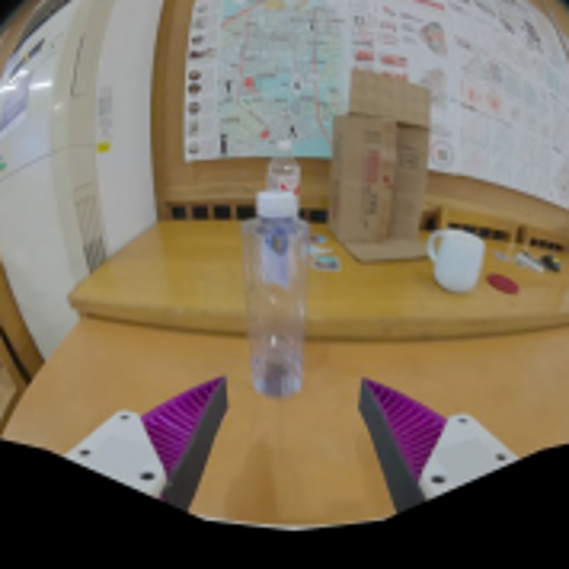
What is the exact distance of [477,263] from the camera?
411 mm

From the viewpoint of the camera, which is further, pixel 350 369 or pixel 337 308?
pixel 337 308

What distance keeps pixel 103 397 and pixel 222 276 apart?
11.45 inches

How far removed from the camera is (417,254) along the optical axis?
581 millimetres

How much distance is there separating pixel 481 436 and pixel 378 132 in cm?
58.6

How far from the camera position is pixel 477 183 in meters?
0.72

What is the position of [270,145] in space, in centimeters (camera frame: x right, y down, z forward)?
(-4.4, -39.5, 72.7)

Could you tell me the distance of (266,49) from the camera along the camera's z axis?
0.58 m

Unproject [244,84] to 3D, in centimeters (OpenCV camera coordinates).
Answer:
(-12.0, -56.7, 64.1)

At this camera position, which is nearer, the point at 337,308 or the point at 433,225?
the point at 337,308

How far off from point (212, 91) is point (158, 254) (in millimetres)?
504

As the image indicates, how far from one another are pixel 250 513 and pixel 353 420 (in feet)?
0.53

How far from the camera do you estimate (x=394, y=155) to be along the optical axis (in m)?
0.52

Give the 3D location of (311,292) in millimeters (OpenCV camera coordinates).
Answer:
(44, 13, 450)

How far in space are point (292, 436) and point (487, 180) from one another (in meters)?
0.93

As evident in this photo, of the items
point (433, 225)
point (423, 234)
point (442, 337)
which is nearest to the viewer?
point (442, 337)

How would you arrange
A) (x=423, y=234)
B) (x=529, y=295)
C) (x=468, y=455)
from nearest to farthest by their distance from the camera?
(x=468, y=455) → (x=529, y=295) → (x=423, y=234)

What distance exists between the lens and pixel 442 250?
44.0 cm

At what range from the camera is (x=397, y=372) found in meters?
0.35

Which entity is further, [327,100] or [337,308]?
[327,100]

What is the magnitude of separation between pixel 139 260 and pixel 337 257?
426 mm

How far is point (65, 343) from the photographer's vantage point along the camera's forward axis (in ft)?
1.20

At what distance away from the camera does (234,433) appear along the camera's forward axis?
0.28m
